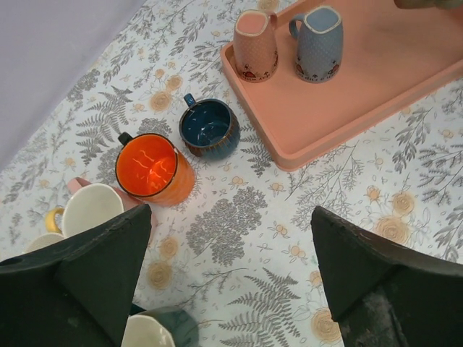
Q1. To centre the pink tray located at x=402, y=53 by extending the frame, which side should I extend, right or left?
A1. Right.

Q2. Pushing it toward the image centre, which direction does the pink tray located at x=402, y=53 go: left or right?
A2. Left.

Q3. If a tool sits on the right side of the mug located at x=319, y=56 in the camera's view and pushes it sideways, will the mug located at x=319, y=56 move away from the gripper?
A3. No.

